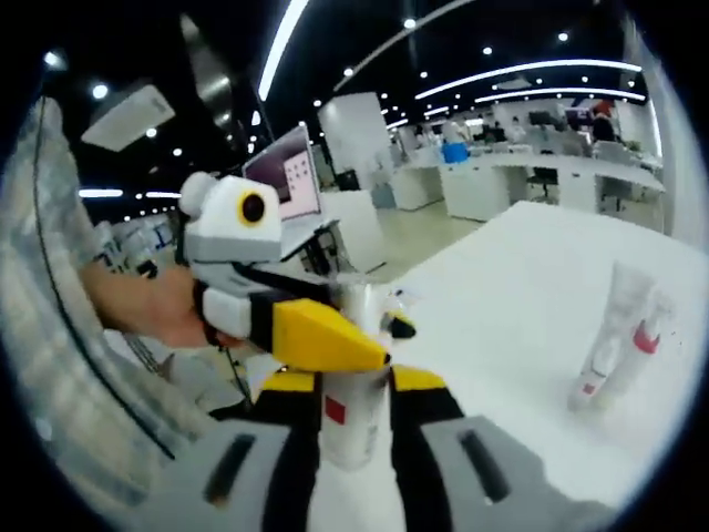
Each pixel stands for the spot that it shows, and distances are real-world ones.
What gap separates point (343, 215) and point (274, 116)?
12.581 ft

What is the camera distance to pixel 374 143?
4.189 m

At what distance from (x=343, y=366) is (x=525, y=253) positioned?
23.58 inches

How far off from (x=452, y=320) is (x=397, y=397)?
354 millimetres

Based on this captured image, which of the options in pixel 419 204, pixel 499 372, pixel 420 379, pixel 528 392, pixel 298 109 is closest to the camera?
pixel 420 379

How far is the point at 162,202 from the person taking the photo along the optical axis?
13.410ft

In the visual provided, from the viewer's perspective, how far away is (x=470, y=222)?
2.625 m

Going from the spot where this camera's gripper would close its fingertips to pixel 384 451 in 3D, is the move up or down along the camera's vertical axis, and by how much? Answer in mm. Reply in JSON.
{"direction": "down", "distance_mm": 173}

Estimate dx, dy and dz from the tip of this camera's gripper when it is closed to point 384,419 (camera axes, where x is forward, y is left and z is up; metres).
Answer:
(0.130, -0.029, -0.152)

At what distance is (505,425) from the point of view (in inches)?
7.26

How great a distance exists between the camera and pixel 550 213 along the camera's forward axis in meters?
0.625

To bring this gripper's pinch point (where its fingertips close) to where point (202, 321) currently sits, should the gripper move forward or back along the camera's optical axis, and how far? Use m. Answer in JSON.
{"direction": "forward", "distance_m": 0.034}

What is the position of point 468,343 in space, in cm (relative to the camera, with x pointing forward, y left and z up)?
(32.8, -18.3, -12.7)

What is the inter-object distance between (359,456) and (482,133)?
600.5 centimetres

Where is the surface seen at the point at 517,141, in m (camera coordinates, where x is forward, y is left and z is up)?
(3.741, -3.696, 2.791)

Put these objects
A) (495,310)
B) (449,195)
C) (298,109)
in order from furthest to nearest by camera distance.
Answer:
(298,109) > (449,195) > (495,310)

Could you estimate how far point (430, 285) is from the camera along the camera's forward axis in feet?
1.664

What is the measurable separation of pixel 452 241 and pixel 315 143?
161.59 inches

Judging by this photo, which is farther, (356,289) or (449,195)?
(449,195)

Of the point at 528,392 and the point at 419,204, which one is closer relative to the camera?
the point at 528,392

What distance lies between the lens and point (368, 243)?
2152 mm

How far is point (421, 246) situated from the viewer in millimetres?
2421

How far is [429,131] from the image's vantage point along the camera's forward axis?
460.5 centimetres

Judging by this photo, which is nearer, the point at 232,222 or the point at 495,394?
the point at 232,222

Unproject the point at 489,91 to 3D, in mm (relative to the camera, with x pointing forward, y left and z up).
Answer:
(3736, -3260, 4204)

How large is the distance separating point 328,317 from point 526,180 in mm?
3398

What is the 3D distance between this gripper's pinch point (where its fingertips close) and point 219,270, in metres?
0.110
